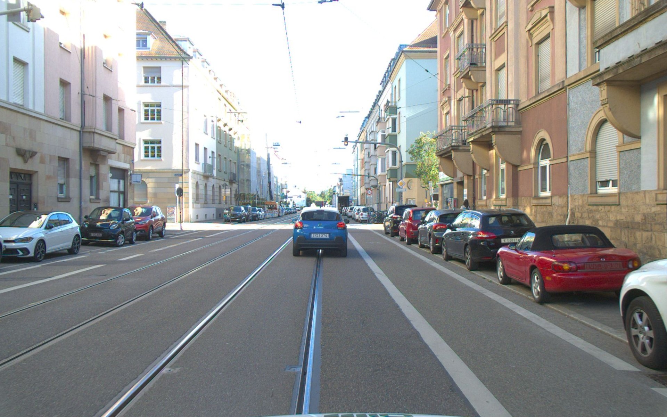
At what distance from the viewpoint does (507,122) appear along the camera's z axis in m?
22.4

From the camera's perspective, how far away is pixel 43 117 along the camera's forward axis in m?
24.6

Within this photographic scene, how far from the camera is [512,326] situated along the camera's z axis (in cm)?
761

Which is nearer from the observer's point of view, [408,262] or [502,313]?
[502,313]

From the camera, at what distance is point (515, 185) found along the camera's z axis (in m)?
22.0

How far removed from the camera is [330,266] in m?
14.3

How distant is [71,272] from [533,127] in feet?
51.9

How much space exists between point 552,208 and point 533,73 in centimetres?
501

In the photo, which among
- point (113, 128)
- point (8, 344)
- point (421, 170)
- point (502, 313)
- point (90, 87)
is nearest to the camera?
point (8, 344)

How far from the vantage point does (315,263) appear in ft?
49.0

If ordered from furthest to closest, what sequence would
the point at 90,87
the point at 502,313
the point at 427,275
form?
the point at 90,87 → the point at 427,275 → the point at 502,313

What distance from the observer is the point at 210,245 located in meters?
22.0

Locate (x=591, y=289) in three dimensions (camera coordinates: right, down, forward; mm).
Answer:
(4114, 1312, 9133)

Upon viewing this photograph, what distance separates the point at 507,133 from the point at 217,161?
1879 inches

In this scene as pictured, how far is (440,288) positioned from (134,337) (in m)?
6.17

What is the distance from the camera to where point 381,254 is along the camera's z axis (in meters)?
18.6

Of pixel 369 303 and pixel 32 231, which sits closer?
pixel 369 303

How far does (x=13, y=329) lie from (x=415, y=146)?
46939 mm

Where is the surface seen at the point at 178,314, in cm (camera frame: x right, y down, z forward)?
(-228, 148, 794)

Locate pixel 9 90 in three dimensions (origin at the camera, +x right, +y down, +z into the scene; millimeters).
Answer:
(-13031, -4328, 22153)

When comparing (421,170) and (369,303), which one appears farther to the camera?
(421,170)

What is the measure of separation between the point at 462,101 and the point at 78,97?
20044mm

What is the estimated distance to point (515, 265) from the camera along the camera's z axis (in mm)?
11008
